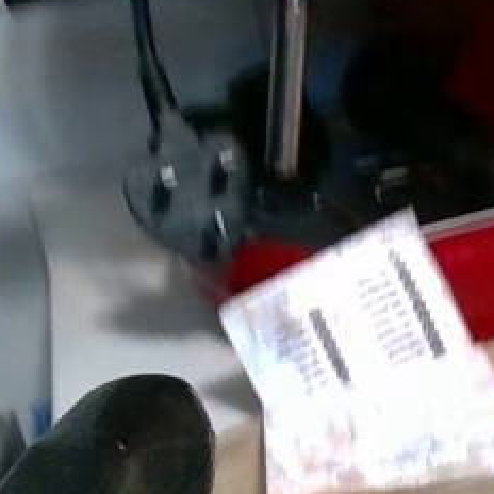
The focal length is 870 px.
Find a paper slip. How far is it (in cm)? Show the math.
Location: (377, 388)
Opposite edges: (258, 394), (469, 339)
Size in pixels = sqrt((469 - 258)^2 + (394 - 339)^2) = 218 px
True size ≈ 7.4 cm
Depth = focal length * true size / size in pixels = 870 * 7.4 / 218 = 29.5 cm
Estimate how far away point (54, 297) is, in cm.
43.2
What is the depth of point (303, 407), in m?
0.274
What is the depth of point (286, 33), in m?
0.281
